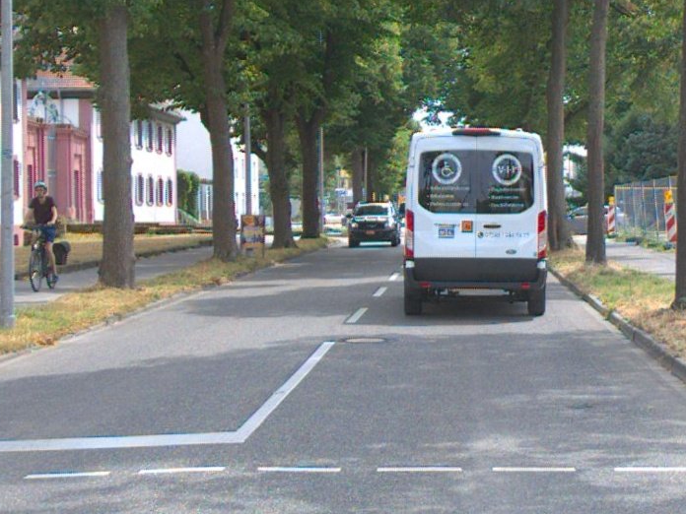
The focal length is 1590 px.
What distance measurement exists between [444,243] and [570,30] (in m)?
27.8

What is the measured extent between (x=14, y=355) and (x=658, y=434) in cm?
941

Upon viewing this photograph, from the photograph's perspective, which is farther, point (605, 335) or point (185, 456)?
point (605, 335)

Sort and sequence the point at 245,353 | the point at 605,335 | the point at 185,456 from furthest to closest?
1. the point at 605,335
2. the point at 245,353
3. the point at 185,456

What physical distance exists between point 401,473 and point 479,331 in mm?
10476

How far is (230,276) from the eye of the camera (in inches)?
1361

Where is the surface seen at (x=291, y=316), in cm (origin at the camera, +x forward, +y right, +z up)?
(2298, -72, -82)

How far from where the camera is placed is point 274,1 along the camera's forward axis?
136 ft

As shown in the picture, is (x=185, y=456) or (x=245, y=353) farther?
(x=245, y=353)

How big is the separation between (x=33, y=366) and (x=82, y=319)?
5.25 metres

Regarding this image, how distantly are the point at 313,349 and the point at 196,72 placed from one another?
2415 cm

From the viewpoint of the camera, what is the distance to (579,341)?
18.0 meters

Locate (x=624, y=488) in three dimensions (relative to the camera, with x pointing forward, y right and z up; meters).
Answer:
(8.73, 1.55, -1.23)

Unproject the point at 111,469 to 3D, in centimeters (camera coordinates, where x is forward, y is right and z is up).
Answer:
(989, -139, -123)

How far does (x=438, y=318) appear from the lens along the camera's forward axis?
22.2 m

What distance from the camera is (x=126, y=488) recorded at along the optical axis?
919cm

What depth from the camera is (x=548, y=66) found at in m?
48.6

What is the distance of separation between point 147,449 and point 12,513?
6.83 ft

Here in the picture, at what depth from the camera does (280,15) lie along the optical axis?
41552 mm

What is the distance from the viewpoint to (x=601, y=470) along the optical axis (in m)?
9.40

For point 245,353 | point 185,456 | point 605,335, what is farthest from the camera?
point 605,335

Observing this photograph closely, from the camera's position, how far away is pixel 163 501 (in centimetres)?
859
